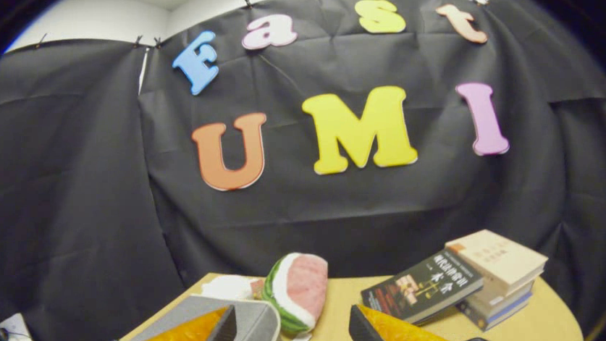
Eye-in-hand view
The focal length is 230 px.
From the dark book @ (423, 287) to the spot at pixel (295, 187) it is 54.4 cm.
From the plush watermelon slice @ (297, 291) to the spot at pixel (280, 87) it is 76.6 cm.
From the spot at pixel (338, 246) to the spot at pixel (436, 118) it is 61.8 cm.
From the spot at pixel (350, 76) to the spot at pixel (116, 259) it is 122.3 cm.
In this image, the depth of the dark book @ (423, 287) is roughly 40.5 cm.
Looking through the camera, the plush watermelon slice @ (297, 291) is about 44.0 cm away.
The spot at pixel (350, 76) is at a depth of 75.5 cm.
